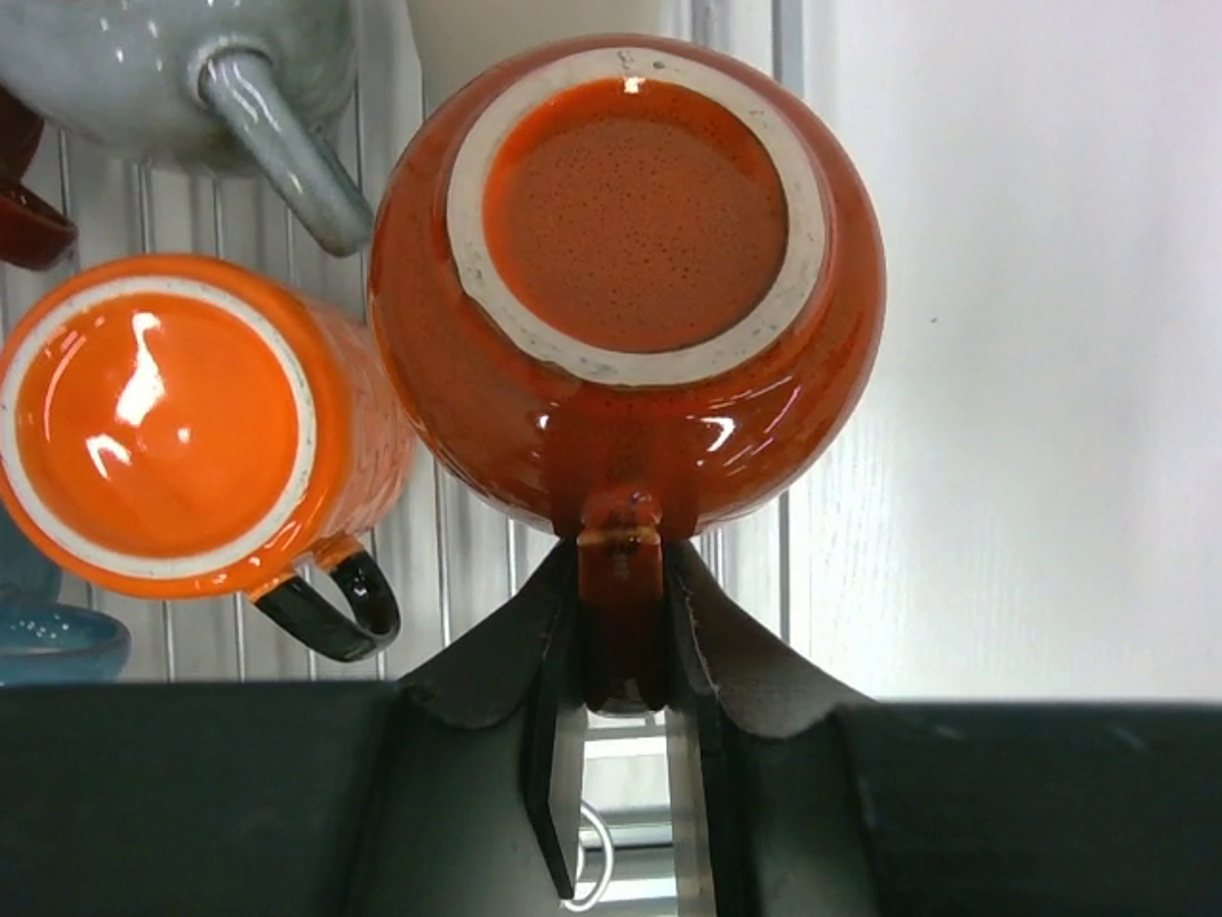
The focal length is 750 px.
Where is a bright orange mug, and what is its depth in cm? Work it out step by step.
Pixel: (205, 434)
Endpoints: (167, 596), (266, 279)
Size in pixels = sqrt((266 - 167)^2 + (596 - 279)^2) = 332 px
Physical size ≈ 7.7 cm
Depth = focal length * physical size / size in pixels = 750 * 7.7 / 332 = 17.4 cm
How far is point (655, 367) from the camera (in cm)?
9.8
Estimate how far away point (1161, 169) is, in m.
0.33
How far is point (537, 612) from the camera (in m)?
0.10
